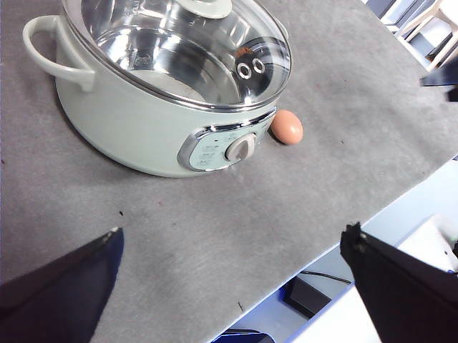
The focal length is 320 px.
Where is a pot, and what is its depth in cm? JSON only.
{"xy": [136, 128], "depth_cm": 29.8}
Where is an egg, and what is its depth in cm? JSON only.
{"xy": [287, 126], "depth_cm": 48.3}
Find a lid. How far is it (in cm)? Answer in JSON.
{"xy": [182, 50], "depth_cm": 44.0}
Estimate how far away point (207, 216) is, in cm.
38.2
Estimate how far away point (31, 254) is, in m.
0.290
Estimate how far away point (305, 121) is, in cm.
55.9
